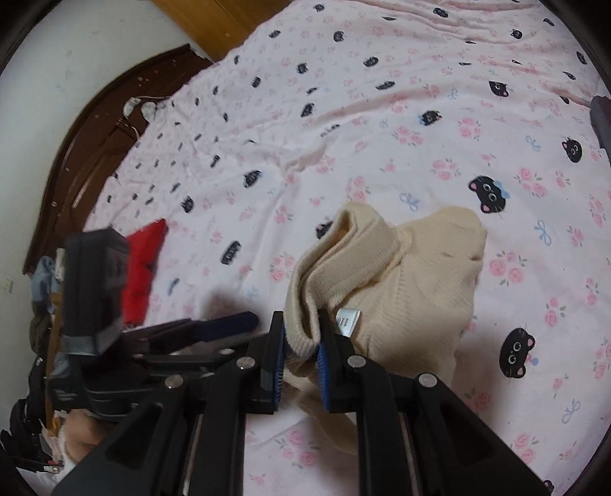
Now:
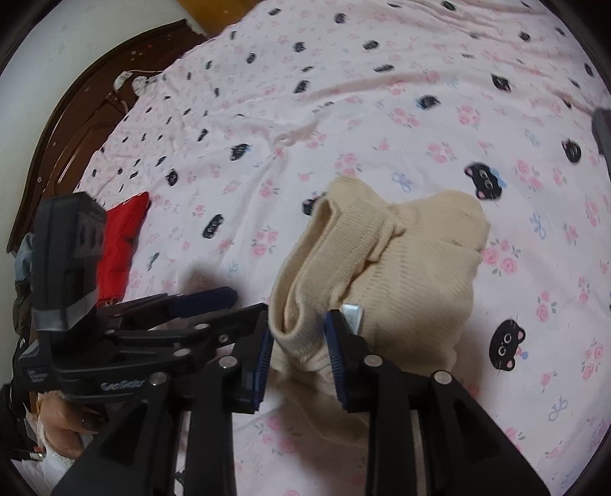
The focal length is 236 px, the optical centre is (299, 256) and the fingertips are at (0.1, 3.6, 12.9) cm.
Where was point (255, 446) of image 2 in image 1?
[276, 460]
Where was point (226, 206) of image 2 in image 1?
[243, 233]
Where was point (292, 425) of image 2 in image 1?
[311, 439]
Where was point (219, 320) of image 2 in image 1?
[242, 346]
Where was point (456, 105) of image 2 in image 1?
[457, 118]
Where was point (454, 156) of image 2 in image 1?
[458, 171]
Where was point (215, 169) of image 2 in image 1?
[229, 197]
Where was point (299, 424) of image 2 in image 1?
[317, 438]
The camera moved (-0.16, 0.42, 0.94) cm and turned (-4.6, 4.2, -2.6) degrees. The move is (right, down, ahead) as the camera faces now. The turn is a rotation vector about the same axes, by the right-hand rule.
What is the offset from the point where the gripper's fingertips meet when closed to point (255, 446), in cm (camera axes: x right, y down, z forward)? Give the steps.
In image 1: (276, 460)
Lens distortion: too large to triangulate
Estimated depth ≈ 12.1 cm
Right of the camera ≈ -3.0 cm
Down from the camera ≈ 13.1 cm
From the fingertips = (right, down, depth) − fingertips = (-3.0, 13.1, 12.1) − (0.1, 3.6, 12.9) = (-3.1, 9.5, -0.8) cm
Between the fingers? no
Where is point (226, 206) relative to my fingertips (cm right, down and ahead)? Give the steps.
In image 1: (243, 233)
Lens distortion: small
With the camera's turn undone = (243, 233) rotated by (4.6, -4.2, 2.6) degrees = (225, 210)
Shift in y = 210 − 206 = 4 px, too small to triangulate
Estimated depth ≈ 25.4 cm
Right of the camera ≈ -8.2 cm
Down from the camera ≈ -5.7 cm
From the fingertips = (right, down, depth) − fingertips = (-8.2, -5.7, 25.4) − (0.1, 3.6, 12.9) = (-8.3, -9.3, 12.5) cm
Between the fingers? no
